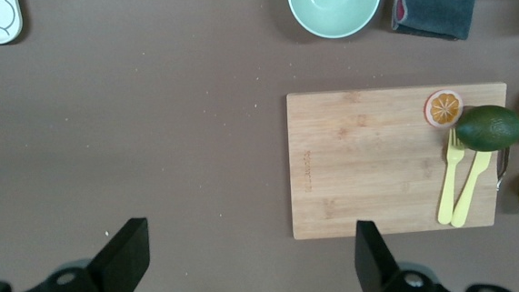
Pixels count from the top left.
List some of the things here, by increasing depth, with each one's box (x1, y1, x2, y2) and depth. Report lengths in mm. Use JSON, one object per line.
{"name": "orange slice", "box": [424, 89, 464, 128], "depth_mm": 519}
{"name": "yellow fork", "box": [438, 128, 464, 225], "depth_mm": 530}
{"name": "wooden cutting board", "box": [287, 83, 506, 239], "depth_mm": 535}

